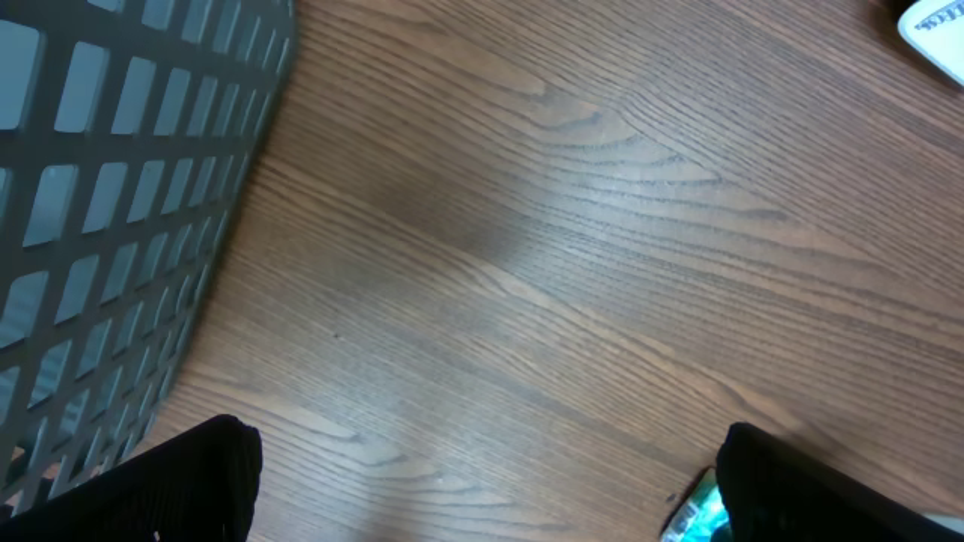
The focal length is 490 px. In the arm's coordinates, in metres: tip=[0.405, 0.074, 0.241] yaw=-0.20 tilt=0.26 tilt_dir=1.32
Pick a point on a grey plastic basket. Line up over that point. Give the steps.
Grey plastic basket: at (142, 80)
Spot straight below the gripper: (479, 250)
Offset right in the picture ~ -0.112 m
Offset up in the picture ~ 0.081 m
Picture right, in the arm's axes = (cos(yaw), sin(yaw)) = (cos(-0.20), sin(-0.20)) = (0.980, -0.199)
Picture up, in the arm's axes = (-sin(yaw), cos(yaw)) = (0.199, 0.980)
Move = offset right * picture right + offset up * picture up = -0.112 * (0.980, -0.199) + 0.081 * (0.199, 0.980) = (-0.094, 0.102) m
New position = tip + move = (0.405, 0.074) + (-0.094, 0.102) = (0.311, 0.176) m
Distance to move = sqrt((-0.094)**2 + 0.102**2) = 0.139 m
Lined up before moving (within 0.02 m)? 0.139 >= 0.02, so no
